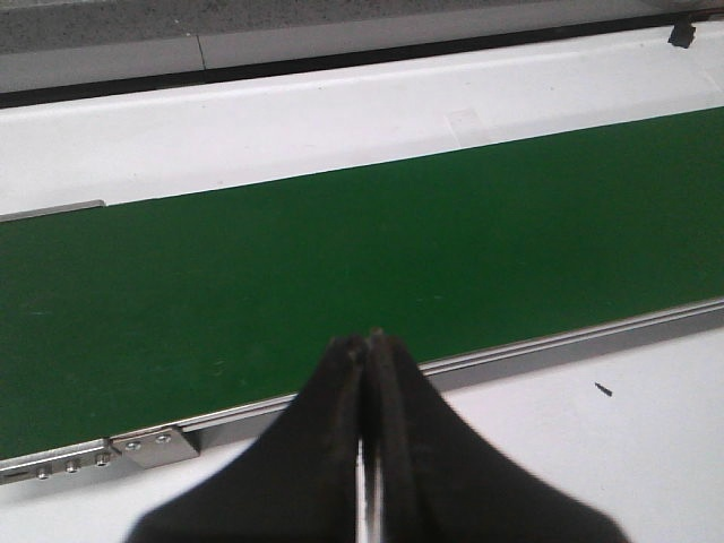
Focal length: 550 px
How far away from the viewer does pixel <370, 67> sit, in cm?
approximately 54.0 cm
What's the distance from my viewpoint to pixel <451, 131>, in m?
approximately 0.502 m
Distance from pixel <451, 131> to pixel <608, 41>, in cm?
approximately 21.9 cm
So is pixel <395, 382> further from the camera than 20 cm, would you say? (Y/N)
N
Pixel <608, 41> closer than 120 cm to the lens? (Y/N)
Y
